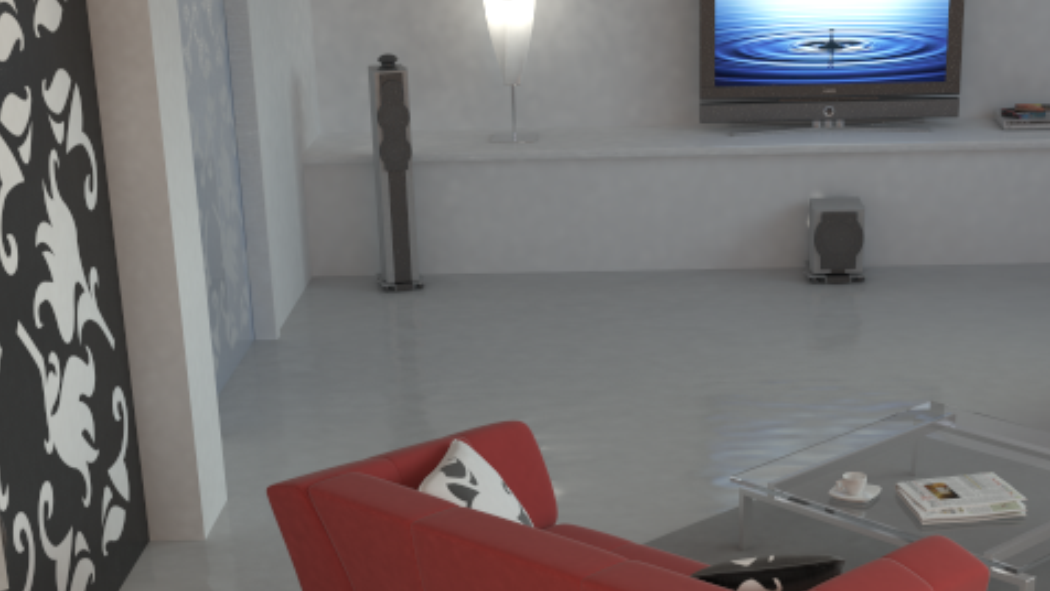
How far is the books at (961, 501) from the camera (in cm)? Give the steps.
Edge pixels: (906, 505), (1021, 493)
Real span ≈ 37.5 cm
Span in pixels = √((1021 − 906)² + (505 − 493)²) = 116 px
Focal length ≈ 1960 px
Distance from the camera = focal length × real span / span in pixels = 1960 × 37.5 / 116 = 633.6 cm
